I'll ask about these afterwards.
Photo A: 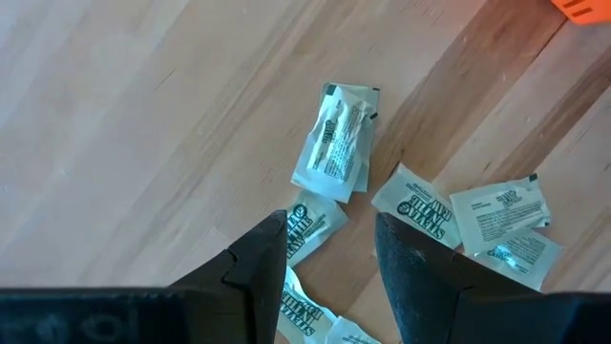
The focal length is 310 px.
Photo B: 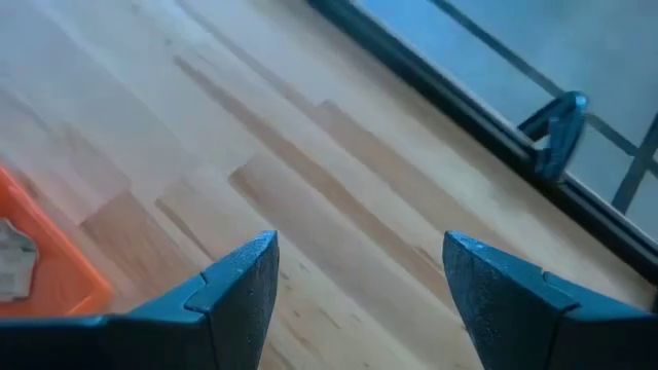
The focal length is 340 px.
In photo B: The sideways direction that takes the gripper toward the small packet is left.
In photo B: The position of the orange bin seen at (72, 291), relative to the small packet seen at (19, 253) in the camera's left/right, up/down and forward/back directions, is 1.0 inches right, 1.0 inches down and 0.3 inches forward.
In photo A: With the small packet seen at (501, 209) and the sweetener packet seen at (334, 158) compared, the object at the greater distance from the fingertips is the small packet.
